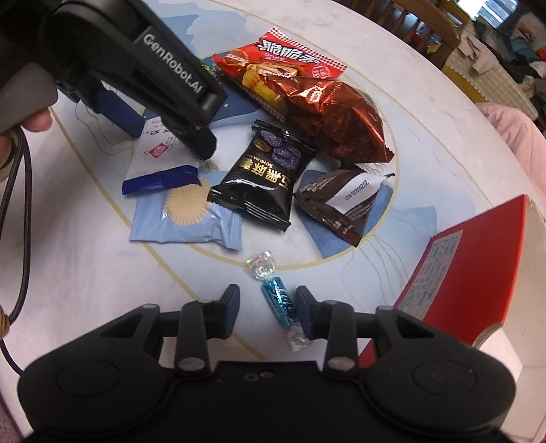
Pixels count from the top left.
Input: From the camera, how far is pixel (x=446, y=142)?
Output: It's 0.239 metres away.
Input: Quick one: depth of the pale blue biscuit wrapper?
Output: Somewhere near 0.164 metres.
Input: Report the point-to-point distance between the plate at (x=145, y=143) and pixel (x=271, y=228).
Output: I can't see the plate here.
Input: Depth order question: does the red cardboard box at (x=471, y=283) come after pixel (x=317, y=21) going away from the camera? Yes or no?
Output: No
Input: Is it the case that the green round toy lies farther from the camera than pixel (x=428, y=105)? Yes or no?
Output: I can't answer that: there isn't a green round toy in the photo.
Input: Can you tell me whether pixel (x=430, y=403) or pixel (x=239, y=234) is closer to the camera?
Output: Should be pixel (x=430, y=403).
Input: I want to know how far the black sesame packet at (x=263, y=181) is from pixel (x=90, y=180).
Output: I'd say 0.152 metres.
